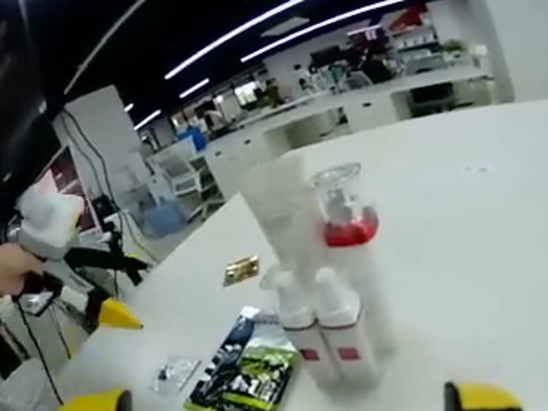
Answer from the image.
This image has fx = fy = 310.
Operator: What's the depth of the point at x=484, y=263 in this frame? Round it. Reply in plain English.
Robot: By my estimate, the point at x=484, y=263 is 0.3 m from the camera.
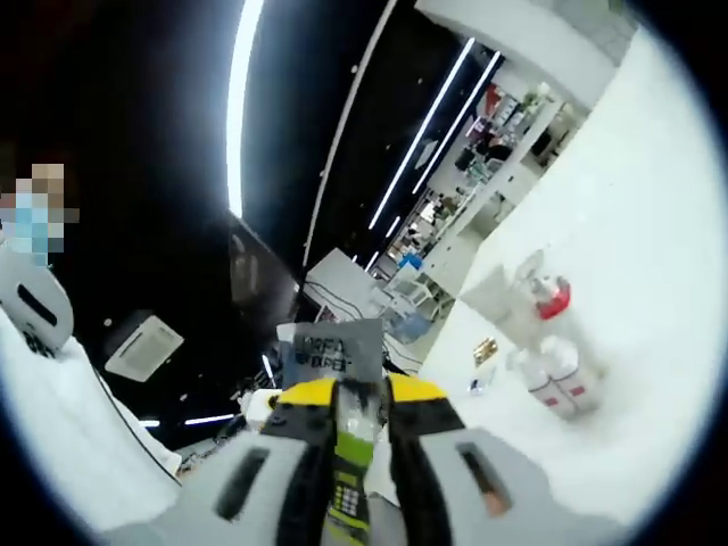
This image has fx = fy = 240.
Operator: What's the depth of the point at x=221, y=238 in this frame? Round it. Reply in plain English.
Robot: By my estimate, the point at x=221, y=238 is 2.3 m from the camera.
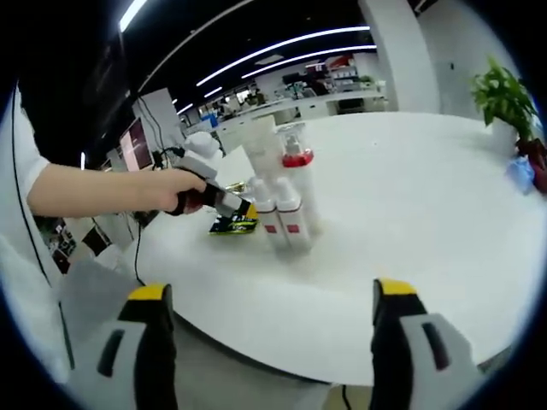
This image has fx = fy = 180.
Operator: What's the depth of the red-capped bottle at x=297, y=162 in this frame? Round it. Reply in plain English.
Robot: By my estimate, the red-capped bottle at x=297, y=162 is 0.2 m from the camera.
